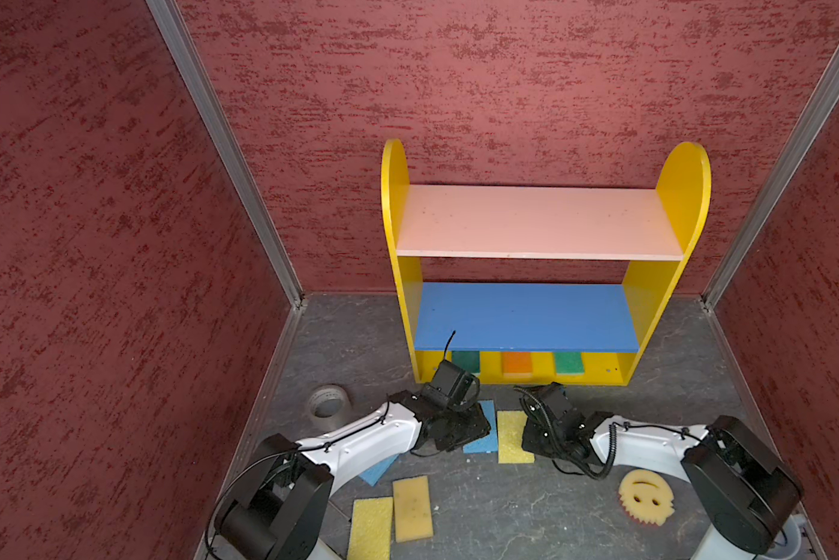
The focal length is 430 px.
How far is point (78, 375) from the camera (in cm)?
60.0
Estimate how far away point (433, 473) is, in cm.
90.9
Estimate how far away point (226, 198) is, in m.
0.953
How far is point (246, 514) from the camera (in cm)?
45.7
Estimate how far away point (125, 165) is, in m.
0.679
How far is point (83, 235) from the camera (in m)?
0.605
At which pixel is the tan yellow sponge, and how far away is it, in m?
(412, 502), 0.849 m
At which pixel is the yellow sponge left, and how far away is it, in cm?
(370, 533), 81.8 cm
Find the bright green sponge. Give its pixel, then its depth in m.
(568, 363), 1.056 m
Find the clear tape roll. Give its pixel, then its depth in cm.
(325, 401), 100.8 cm
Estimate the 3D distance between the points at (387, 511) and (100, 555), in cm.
42.7
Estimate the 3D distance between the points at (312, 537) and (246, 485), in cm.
9.0
